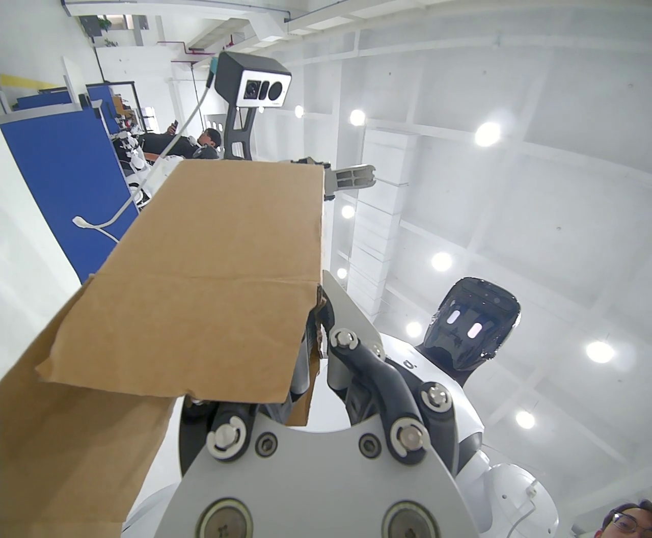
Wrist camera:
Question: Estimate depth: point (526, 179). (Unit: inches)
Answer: Somewhere near 151.3 in.

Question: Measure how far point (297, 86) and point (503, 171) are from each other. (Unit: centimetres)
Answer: I'd say 496.0 cm.

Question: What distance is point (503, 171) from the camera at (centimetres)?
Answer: That's 405.0 cm.

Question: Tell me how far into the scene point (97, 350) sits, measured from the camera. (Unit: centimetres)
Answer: Estimated at 6.7 cm.

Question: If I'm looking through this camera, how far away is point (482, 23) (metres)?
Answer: Roughly 3.503 m from the viewpoint.

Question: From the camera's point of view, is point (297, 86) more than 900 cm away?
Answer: no

